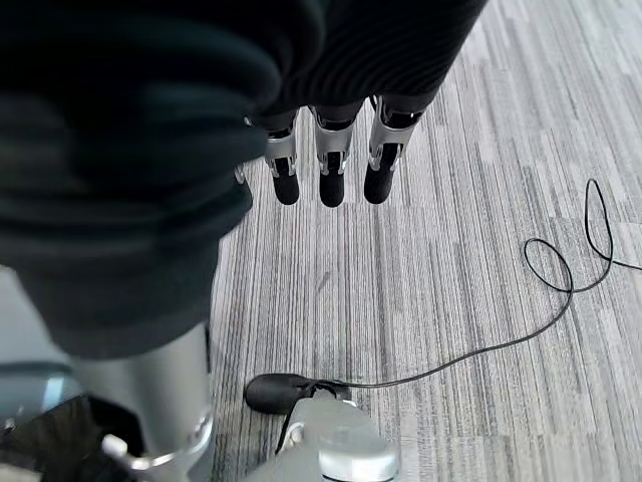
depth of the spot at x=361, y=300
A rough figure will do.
0.64 m.
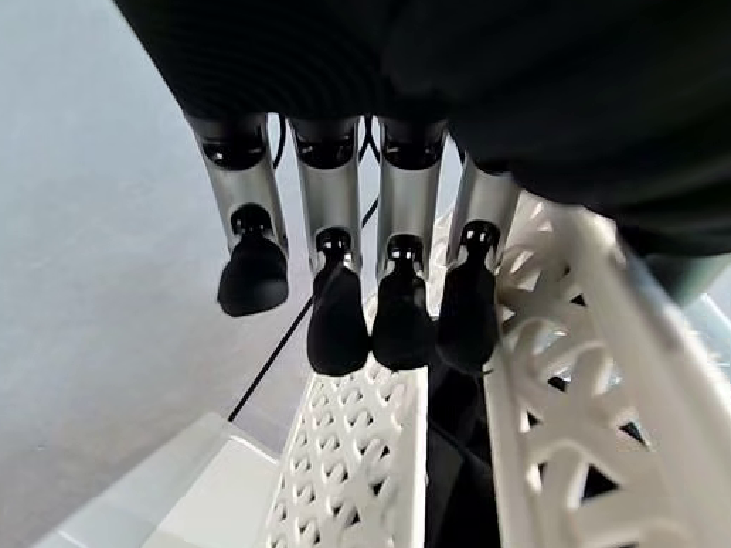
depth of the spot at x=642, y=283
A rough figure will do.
0.10 m.
